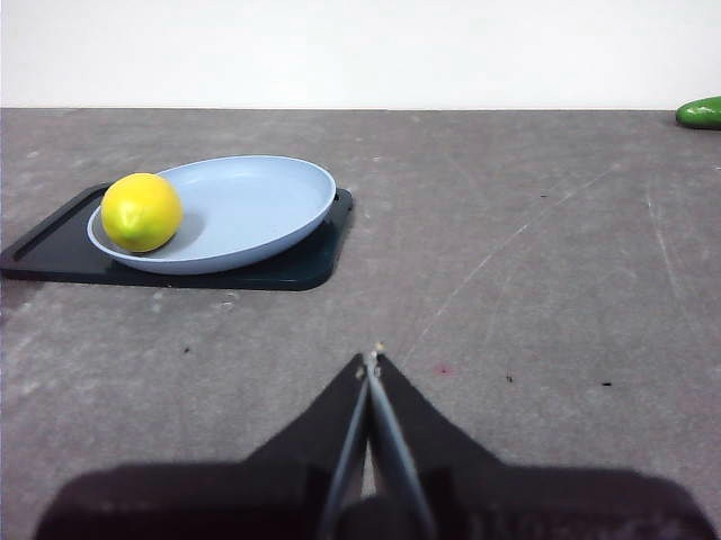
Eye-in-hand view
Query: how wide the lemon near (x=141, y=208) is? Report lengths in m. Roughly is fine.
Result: 0.06 m
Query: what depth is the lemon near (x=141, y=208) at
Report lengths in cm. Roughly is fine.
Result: 37 cm
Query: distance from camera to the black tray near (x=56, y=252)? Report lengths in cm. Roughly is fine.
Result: 41 cm
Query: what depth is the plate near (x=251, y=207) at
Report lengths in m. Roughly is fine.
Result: 0.46 m
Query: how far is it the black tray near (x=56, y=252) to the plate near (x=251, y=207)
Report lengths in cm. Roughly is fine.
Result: 16 cm
